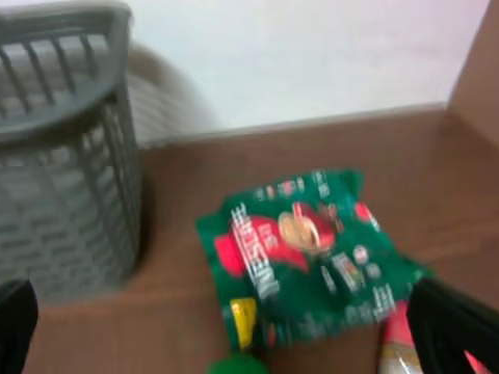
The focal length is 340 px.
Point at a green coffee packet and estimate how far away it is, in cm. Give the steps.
Location: (314, 275)
Opposite edges: (216, 284), (385, 234)
Apparent size = sqrt((385 - 216)^2 + (284 - 234)^2) = 176 px
Physical size: about 20.3 cm
Depth = focal length * physical size / apparent size = 340 * 20.3 / 176 = 39.2 cm
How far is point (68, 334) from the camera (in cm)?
39.3
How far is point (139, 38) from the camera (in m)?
0.539
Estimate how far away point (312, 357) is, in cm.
35.6
